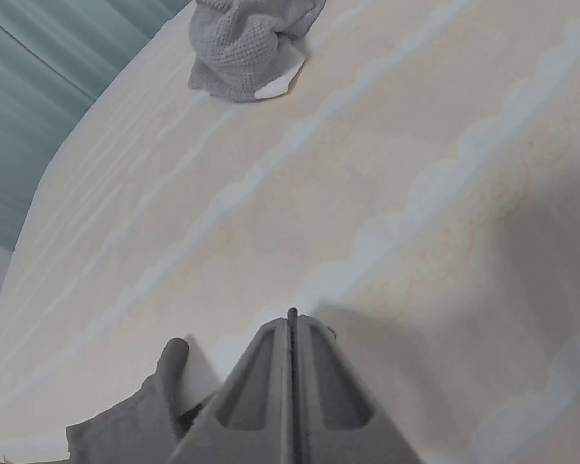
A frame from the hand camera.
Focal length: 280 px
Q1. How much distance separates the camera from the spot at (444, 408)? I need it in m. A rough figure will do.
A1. 0.08 metres

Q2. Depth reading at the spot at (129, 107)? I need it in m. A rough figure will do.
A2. 0.42 metres

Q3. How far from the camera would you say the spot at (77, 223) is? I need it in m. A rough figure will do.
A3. 0.32 metres

